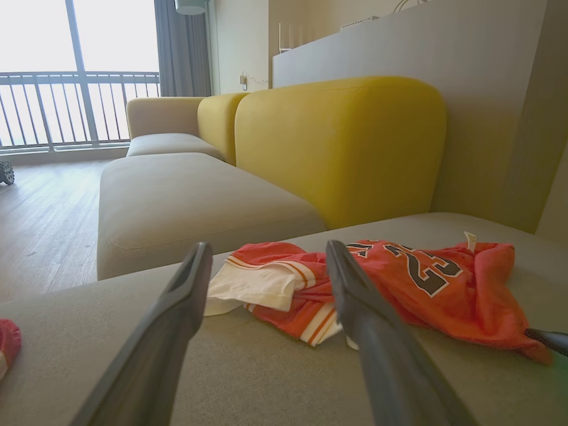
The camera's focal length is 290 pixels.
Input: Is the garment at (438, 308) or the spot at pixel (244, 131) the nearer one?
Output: garment at (438, 308)
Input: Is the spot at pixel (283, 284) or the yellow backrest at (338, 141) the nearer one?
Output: spot at pixel (283, 284)
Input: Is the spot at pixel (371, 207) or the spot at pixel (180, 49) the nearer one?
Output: spot at pixel (371, 207)
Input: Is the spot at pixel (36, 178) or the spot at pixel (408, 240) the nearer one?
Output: spot at pixel (408, 240)
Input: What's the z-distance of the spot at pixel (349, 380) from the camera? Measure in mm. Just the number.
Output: 261
